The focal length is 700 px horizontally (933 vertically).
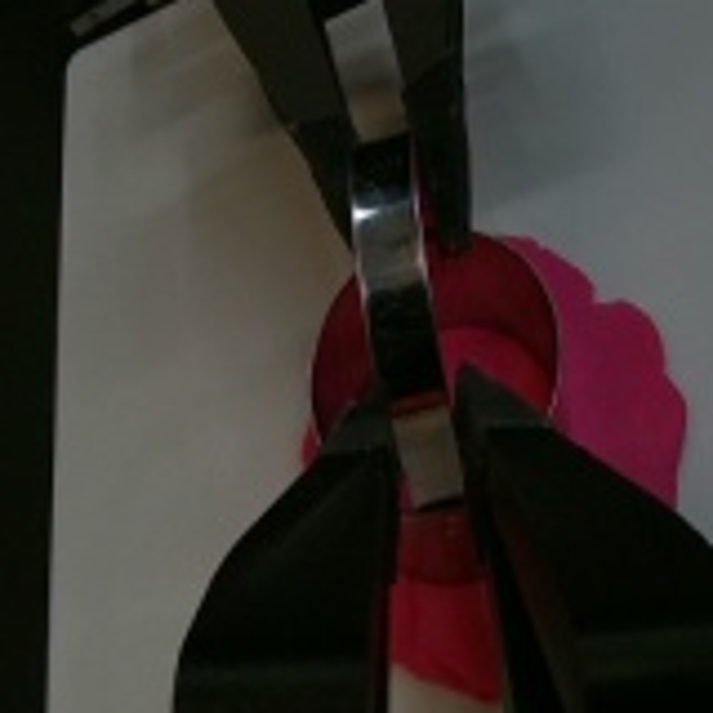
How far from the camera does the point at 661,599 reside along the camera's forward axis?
0.075 meters

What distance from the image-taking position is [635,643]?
7.0cm

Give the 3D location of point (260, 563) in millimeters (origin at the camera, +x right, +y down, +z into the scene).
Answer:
(-12, 20, 89)

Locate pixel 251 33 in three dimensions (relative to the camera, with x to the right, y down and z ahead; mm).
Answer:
(-28, -66, 192)

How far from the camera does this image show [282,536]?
3.75 inches

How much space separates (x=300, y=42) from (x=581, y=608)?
0.149 m

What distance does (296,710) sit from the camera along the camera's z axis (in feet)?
0.231

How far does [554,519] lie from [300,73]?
13.2 cm

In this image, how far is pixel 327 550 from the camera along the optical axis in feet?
0.301

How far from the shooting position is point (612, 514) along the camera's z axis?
93mm

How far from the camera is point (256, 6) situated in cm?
19.0

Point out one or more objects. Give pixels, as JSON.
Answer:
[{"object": "band", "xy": [376, 247]}]

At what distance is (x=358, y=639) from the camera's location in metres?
0.075
